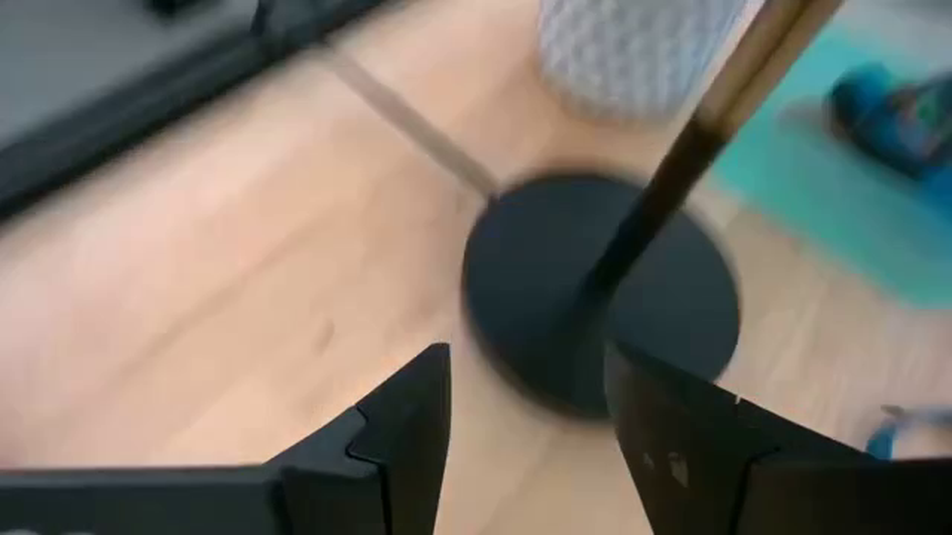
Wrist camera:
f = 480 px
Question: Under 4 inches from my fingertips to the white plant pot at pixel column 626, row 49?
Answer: No

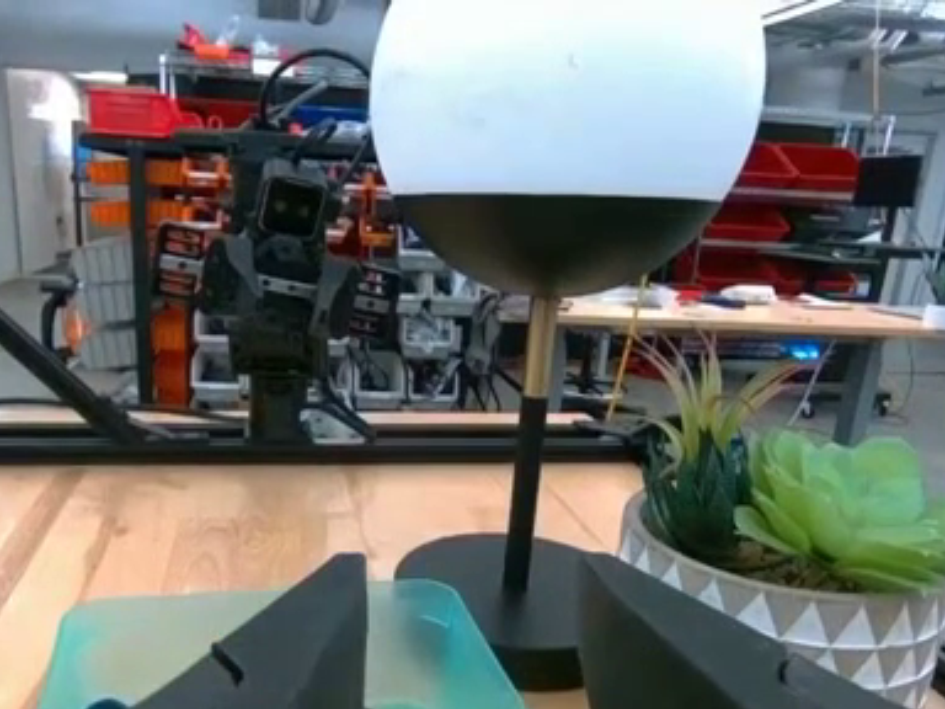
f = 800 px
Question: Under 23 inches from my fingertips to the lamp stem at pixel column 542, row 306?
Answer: Yes

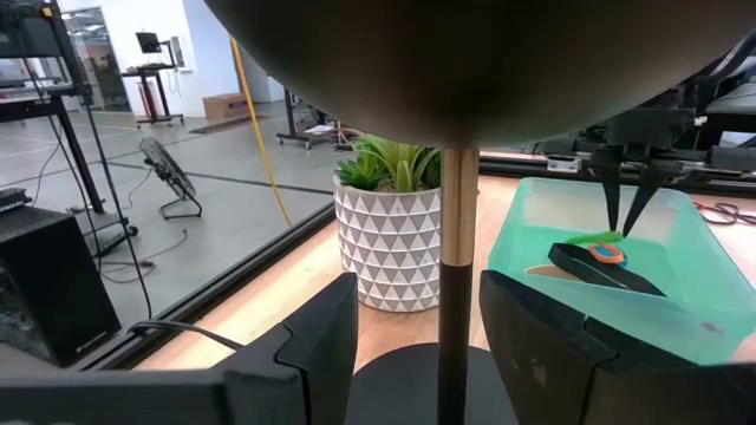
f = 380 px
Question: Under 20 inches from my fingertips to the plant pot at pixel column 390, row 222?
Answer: Yes

